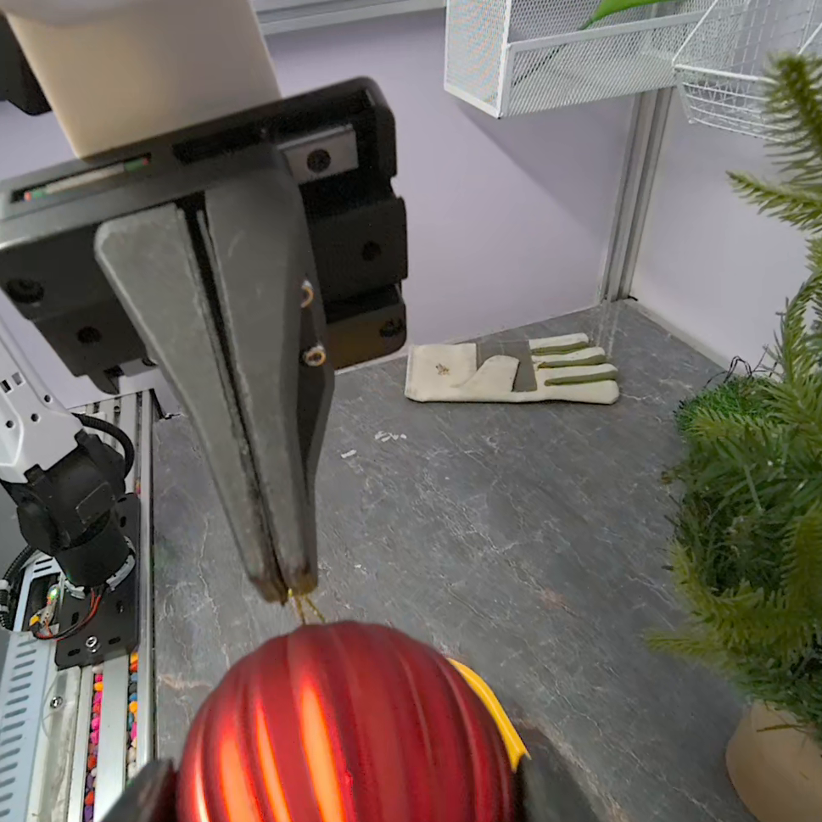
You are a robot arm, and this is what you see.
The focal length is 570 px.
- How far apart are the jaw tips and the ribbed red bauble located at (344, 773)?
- 27 millimetres from the fingertips.
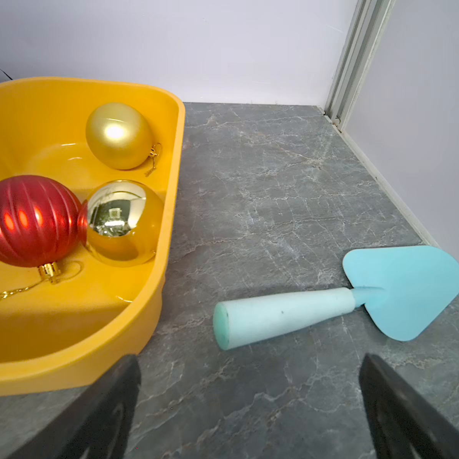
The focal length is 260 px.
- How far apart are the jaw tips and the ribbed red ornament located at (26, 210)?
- 162 millimetres from the fingertips.
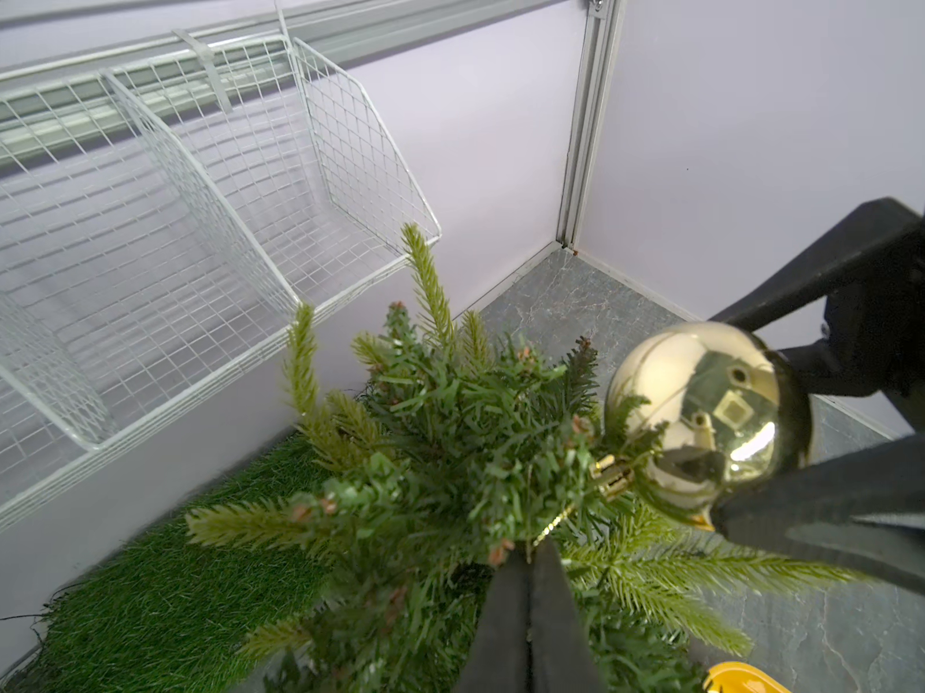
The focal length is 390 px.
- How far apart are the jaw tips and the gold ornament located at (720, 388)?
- 63 millimetres from the fingertips.
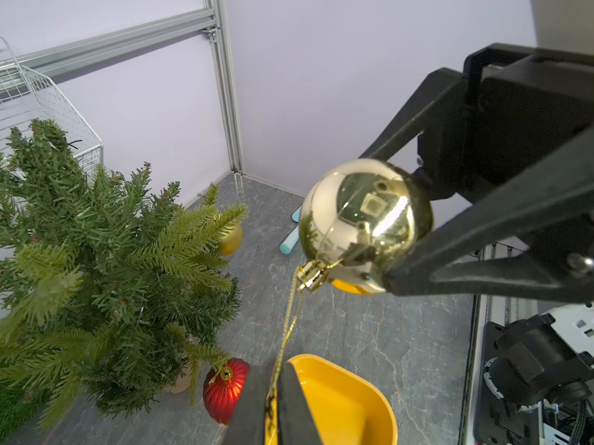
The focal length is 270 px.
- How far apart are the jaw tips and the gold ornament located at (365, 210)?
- 70 millimetres from the fingertips.
